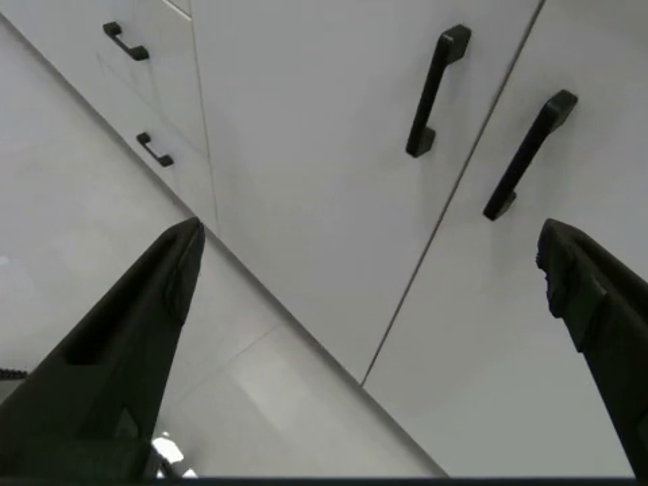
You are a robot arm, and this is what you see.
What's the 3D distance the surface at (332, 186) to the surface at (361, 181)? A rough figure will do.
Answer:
2 inches.
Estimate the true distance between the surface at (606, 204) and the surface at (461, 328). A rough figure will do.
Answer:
8 inches.
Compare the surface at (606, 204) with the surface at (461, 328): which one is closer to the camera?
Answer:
The surface at (606, 204).
